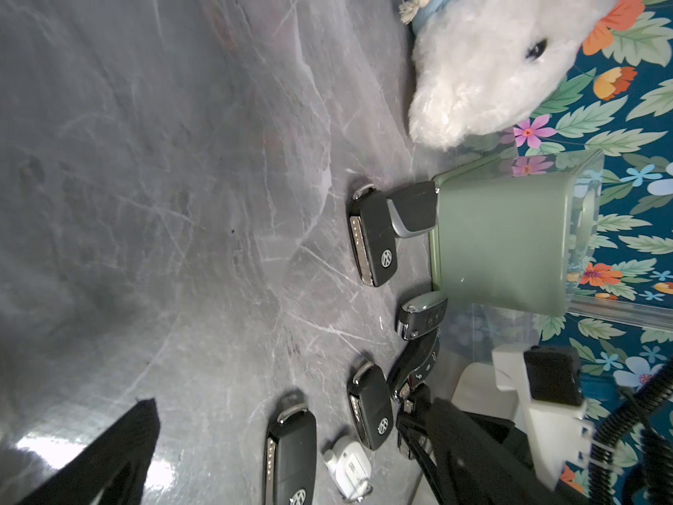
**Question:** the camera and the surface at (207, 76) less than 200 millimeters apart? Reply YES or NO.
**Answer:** YES

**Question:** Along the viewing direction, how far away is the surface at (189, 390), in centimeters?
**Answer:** 12.8

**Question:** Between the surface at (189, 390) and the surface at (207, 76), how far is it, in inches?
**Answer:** 5.5

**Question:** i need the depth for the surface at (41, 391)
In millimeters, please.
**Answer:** 88

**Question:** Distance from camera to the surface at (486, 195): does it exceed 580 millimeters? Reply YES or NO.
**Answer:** NO

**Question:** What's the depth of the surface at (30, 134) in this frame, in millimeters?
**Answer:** 82

